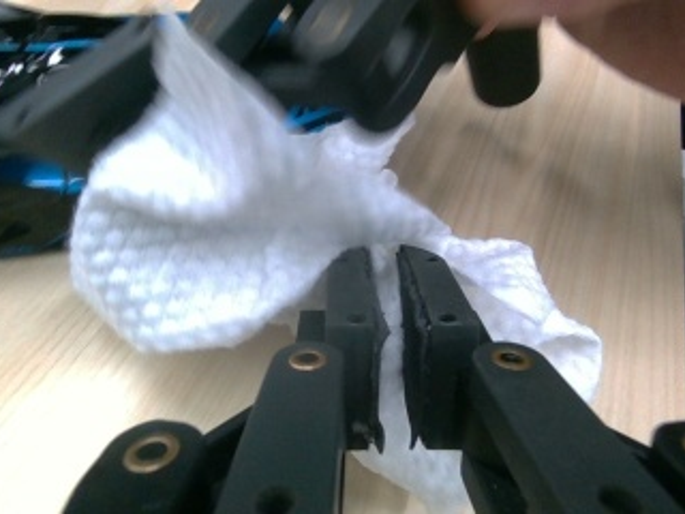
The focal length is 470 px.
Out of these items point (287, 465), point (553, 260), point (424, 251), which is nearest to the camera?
point (287, 465)

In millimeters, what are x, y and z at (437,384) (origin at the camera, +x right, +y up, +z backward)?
(13, -18, -66)

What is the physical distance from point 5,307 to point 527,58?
155mm

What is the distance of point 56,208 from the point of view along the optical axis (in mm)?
104

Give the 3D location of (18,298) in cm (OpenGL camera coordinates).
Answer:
(-7.6, -1.0, -10.8)

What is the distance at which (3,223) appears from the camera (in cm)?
10.2

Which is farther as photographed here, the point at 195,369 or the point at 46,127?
the point at 195,369

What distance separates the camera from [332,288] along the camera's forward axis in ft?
0.25

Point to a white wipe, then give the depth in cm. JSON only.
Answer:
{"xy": [206, 258], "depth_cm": 7.6}

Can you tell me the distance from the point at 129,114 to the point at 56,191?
0.107 ft

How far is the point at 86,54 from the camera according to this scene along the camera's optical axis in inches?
3.15

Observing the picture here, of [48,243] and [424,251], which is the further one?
[48,243]

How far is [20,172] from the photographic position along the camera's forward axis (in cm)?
9.7

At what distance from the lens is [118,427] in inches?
3.90

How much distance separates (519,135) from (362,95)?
0.13 metres

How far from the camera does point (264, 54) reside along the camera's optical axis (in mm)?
87

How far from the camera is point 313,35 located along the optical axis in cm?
7.2

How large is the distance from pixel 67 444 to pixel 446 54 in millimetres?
109
